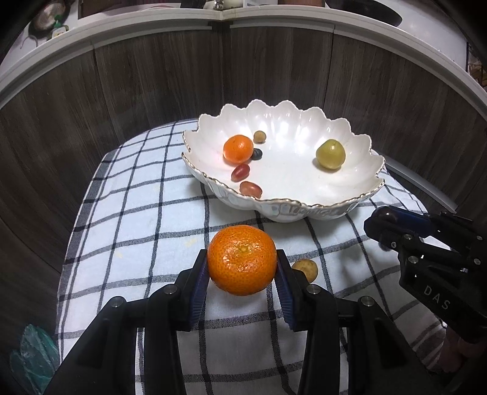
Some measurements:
Operator: How much jaw opening does the mandarin at (242, 255) require? (Unit: m)
Robot: I'd say 0.039 m.
Operator: From where this photo was taken, how far away is the scalloped bowl? (Unit: m)
Robot: Maybe 0.244 m.
Operator: Calculate the distance from the mandarin at (242, 255) to the cloth at (146, 218). (Unit: m)
Robot: Somewhere around 0.174 m.
Operator: Which object, the mandarin at (242, 255) or the cloth, has more distance to the camera?
Robot: The cloth, by depth.
